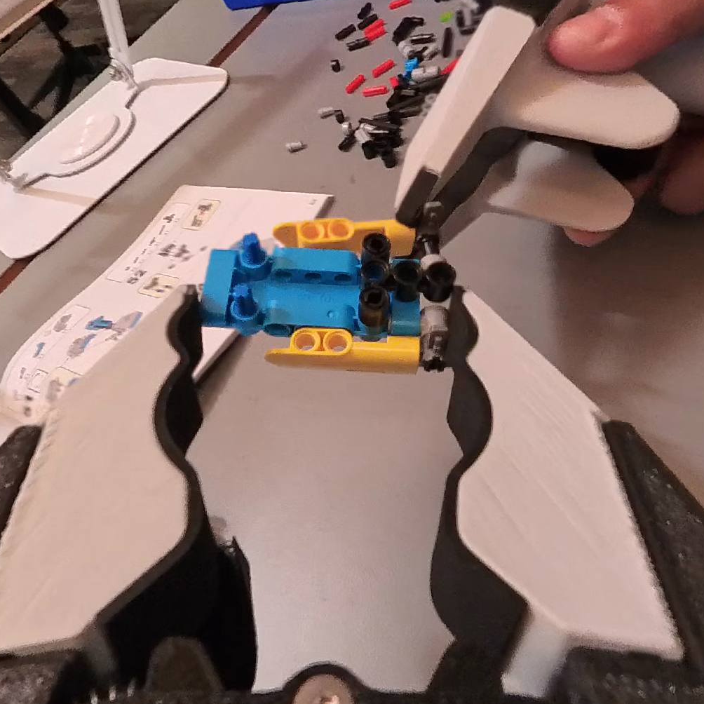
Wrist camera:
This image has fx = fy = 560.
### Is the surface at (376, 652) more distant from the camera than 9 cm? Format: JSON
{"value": true}

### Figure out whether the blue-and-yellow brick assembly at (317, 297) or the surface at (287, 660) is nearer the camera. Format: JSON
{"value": "blue-and-yellow brick assembly at (317, 297)"}

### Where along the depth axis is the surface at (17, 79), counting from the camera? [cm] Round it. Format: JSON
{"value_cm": 273}

